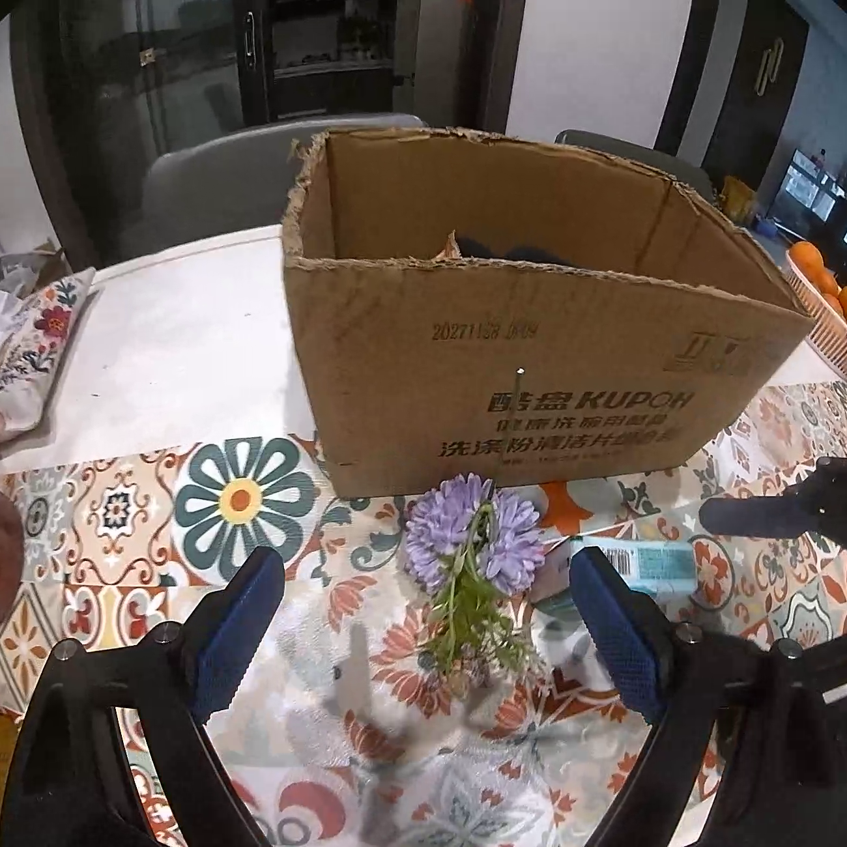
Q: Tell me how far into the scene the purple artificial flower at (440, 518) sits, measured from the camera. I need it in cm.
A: 17.0 cm
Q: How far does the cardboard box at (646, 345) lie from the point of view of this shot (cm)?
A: 12.7 cm
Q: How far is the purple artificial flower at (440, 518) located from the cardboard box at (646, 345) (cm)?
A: 10.9 cm
